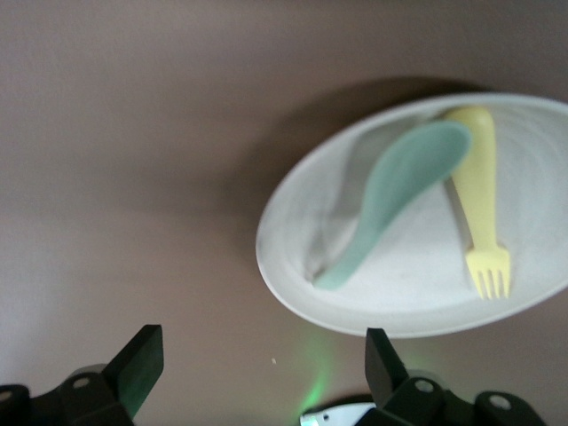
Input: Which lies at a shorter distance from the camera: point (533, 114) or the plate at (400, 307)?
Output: That would be point (533, 114).
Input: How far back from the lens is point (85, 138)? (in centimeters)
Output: Depth: 17.4 cm.
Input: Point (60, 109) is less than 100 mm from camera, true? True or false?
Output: false
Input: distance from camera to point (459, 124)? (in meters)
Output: Approximately 0.156 m.
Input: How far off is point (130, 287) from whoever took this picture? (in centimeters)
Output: Maybe 26.8 cm.
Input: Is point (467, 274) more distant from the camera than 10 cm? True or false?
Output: true
